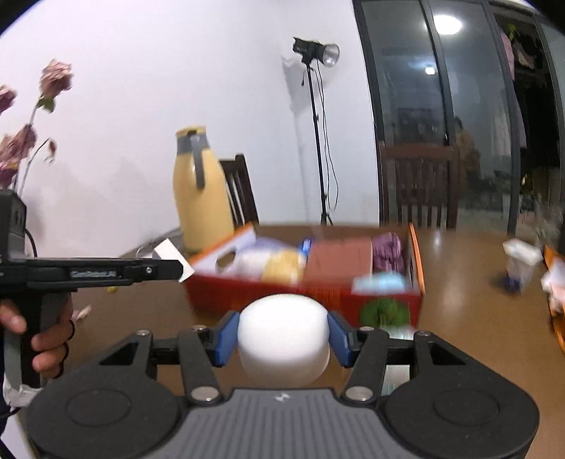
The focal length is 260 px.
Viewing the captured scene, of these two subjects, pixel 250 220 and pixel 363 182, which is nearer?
pixel 250 220

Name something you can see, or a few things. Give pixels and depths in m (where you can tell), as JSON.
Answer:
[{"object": "light stand", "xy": [318, 134], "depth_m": 1.622}, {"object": "white block", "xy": [170, 254]}]

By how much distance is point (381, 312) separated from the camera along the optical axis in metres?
0.26

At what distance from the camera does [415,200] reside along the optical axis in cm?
116.1

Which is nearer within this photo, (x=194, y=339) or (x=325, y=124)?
(x=194, y=339)

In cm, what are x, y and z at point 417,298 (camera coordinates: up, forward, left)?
(-4.4, 23.7, -13.5)

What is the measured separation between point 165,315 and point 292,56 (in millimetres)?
1996

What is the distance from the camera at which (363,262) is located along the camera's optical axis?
35.9 centimetres

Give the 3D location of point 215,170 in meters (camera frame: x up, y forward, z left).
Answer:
(0.201, 0.588, 0.161)

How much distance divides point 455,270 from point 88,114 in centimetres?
97.2

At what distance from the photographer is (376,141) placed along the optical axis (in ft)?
5.50

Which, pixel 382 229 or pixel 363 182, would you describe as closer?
pixel 382 229

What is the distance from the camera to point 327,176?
73.47 inches

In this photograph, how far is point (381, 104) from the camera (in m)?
1.61

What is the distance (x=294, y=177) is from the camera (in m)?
1.87

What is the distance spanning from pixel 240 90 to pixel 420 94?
1.29 meters

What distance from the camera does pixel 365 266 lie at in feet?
1.16

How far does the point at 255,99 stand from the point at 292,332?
1.52 metres
